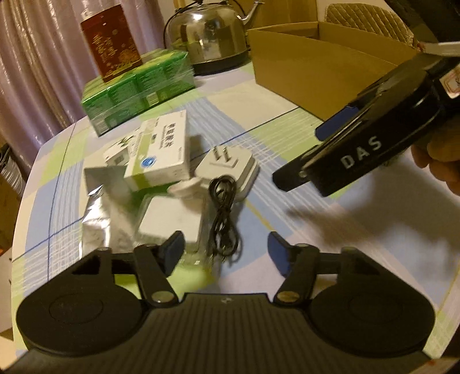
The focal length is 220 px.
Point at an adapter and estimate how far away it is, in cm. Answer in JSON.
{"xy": [235, 161], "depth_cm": 23.3}
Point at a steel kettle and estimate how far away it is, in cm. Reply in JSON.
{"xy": [211, 31], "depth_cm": 46.4}
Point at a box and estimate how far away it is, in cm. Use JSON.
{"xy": [160, 161], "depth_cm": 21.9}
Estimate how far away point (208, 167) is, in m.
0.24
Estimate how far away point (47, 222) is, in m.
0.26
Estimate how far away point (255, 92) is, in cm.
40.6
